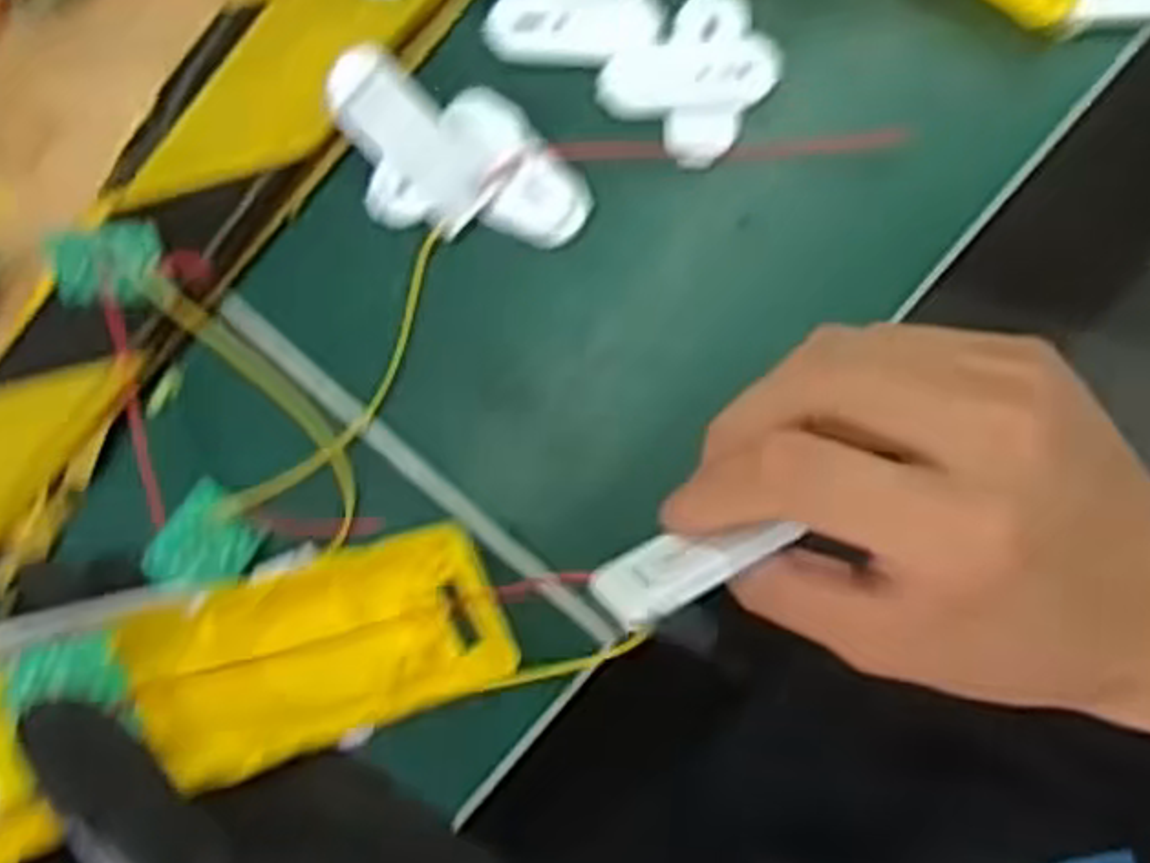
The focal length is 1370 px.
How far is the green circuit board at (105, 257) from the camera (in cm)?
40.3
